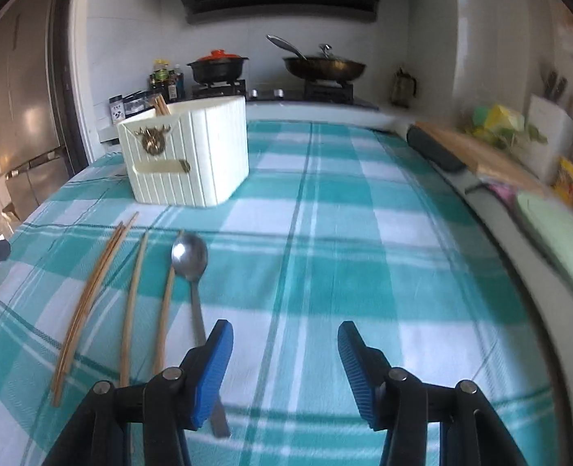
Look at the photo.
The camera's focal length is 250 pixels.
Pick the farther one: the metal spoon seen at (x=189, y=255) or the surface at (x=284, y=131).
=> The surface at (x=284, y=131)
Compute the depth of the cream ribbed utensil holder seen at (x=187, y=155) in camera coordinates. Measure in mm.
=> About 266mm
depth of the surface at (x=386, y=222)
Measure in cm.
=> About 28.6cm
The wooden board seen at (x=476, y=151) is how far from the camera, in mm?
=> About 358mm
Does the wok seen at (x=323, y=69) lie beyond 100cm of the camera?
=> No
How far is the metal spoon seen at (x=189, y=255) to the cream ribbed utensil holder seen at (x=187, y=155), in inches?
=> About 4.9in
